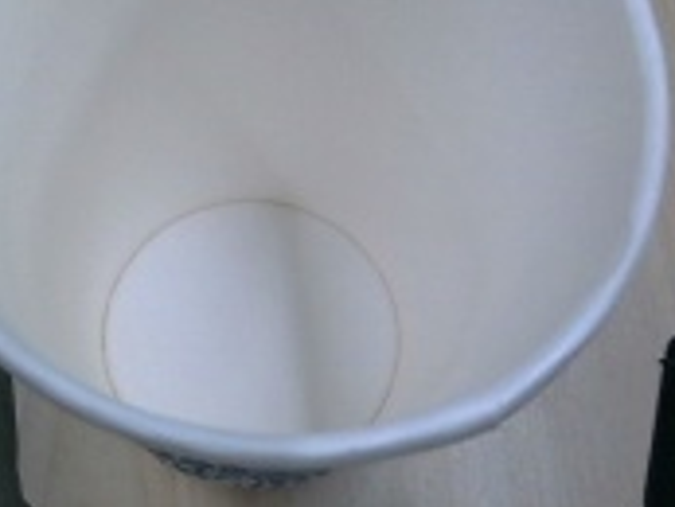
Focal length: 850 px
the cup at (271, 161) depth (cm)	15.5
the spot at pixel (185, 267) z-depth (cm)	16.3
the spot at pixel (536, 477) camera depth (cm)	16.0
